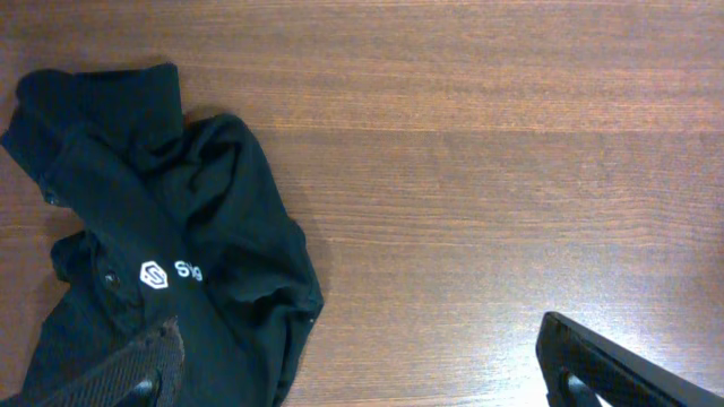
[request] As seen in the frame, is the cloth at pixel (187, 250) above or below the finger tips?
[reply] Above
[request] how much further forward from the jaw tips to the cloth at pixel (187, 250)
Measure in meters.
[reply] ~0.164m
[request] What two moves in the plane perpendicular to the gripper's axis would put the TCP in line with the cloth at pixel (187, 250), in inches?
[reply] Left 5.3in, down 3.2in
